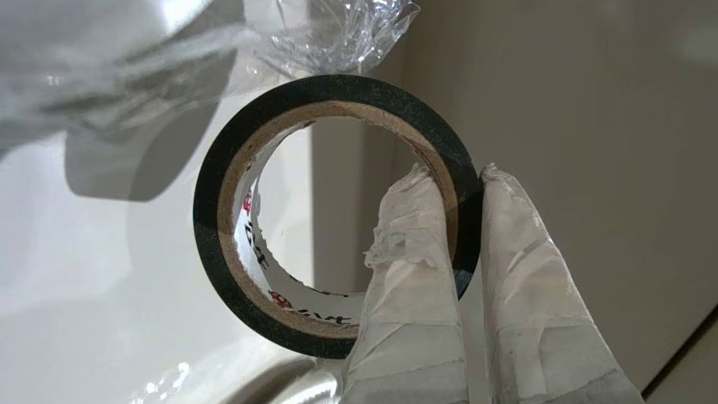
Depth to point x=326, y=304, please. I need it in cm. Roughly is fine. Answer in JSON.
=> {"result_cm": 14}
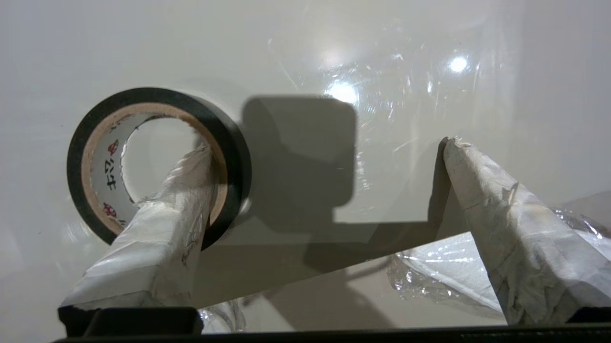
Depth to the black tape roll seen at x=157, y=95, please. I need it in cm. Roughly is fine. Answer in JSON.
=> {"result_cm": 15}
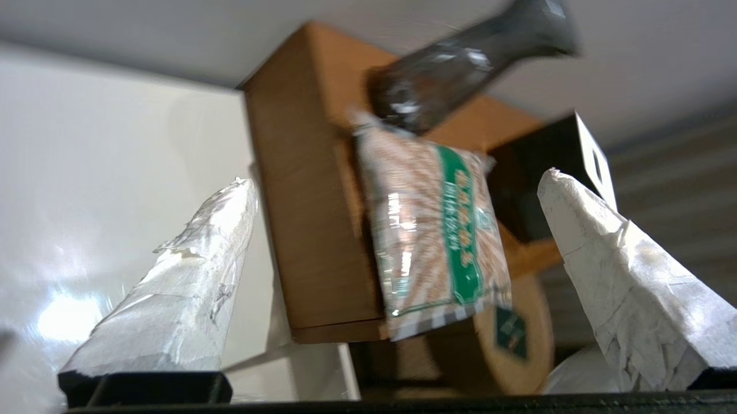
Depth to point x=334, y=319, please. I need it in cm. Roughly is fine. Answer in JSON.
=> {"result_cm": 39}
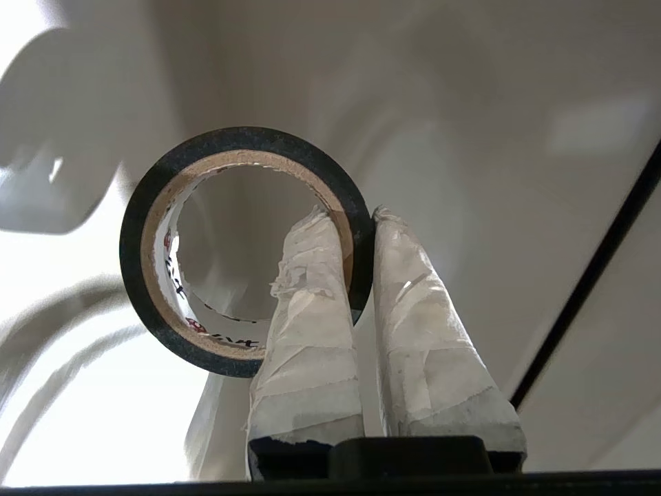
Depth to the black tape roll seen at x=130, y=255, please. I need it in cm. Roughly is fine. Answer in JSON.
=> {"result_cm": 12}
